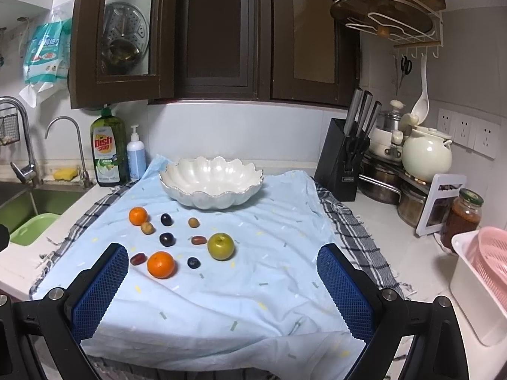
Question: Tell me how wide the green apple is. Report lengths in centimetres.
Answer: 5 centimeters

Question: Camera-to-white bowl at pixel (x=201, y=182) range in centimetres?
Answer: 71 centimeters

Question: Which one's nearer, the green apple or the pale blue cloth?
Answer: The pale blue cloth

